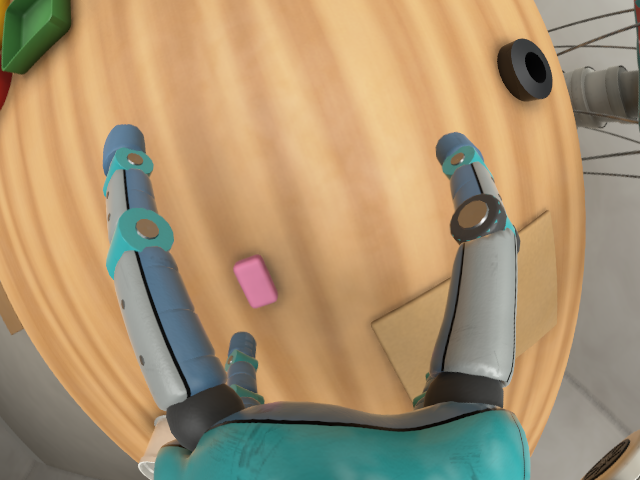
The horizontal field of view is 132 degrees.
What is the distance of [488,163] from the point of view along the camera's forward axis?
239 mm

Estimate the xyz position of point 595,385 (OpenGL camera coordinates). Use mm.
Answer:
(1897, -1002, -1026)

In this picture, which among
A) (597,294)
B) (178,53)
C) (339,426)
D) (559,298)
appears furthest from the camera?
(597,294)

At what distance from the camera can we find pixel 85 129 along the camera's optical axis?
0.628 ft

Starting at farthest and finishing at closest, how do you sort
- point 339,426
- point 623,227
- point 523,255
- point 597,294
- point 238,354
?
point 597,294 > point 623,227 > point 523,255 > point 238,354 > point 339,426

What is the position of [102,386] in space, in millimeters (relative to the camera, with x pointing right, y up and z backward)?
(-312, -210, -271)

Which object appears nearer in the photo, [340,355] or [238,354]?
[238,354]

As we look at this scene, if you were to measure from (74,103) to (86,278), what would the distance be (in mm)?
191

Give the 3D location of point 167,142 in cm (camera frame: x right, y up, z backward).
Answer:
(-13.4, 8.6, -20.8)

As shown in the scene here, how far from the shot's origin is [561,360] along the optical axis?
34.9cm

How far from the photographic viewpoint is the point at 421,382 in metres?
0.295

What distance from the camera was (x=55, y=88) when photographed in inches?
6.73

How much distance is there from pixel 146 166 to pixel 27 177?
12.79 inches

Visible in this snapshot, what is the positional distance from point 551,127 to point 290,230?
1.089ft

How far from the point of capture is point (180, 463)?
3.4 centimetres

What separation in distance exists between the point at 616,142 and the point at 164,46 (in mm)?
1594

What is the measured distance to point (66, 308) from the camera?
0.237 meters

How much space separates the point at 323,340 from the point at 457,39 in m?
0.339

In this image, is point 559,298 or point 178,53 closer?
point 178,53

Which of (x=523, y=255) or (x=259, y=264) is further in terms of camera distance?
(x=523, y=255)

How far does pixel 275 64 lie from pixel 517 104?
0.255 m

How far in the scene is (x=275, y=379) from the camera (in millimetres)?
281

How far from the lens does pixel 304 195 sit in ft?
0.762
